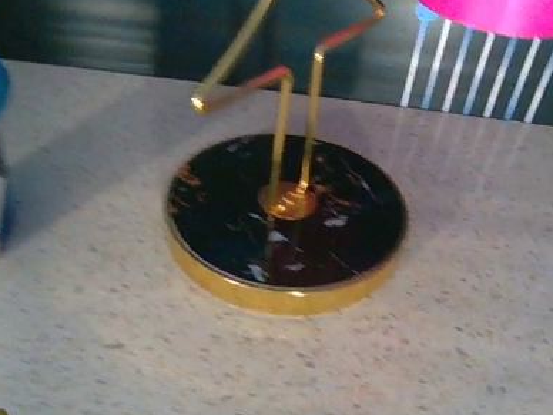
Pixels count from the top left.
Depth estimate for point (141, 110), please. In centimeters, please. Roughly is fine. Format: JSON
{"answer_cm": 46}

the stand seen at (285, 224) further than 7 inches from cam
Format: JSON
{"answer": true}

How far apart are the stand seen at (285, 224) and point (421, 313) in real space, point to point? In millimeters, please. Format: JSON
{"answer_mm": 95}

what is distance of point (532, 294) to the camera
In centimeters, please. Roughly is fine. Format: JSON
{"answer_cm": 34}

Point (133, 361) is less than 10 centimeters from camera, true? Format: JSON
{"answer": false}

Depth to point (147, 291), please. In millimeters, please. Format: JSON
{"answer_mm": 318}

